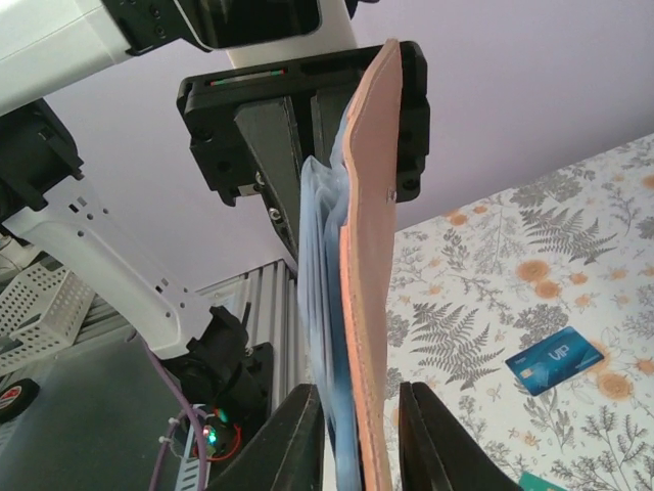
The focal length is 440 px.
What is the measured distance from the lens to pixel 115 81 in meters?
0.643

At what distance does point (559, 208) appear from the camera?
0.629 m

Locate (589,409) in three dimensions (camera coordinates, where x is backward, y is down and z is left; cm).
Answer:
(-39.3, 15.5, -24.8)

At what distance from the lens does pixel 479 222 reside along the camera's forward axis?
0.680 m

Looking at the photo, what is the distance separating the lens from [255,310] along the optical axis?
28.88 inches

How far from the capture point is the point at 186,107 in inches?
6.67

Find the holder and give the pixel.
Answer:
(372,204)

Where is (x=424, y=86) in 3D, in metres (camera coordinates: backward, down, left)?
(-0.179, -0.066, -0.041)

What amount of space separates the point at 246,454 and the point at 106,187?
75.7 centimetres

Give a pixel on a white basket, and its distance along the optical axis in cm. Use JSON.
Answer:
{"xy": [15, 317], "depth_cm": 100.8}

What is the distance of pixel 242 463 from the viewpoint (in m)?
0.061

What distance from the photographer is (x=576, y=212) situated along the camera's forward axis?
60.5cm

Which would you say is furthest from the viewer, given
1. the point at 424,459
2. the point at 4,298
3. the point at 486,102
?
the point at 4,298

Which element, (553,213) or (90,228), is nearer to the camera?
(90,228)

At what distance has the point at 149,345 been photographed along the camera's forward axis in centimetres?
46.0

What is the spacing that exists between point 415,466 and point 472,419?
1.354ft

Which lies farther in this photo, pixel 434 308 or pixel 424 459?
pixel 434 308

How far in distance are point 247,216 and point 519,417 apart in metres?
0.531

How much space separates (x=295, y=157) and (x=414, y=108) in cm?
6.1
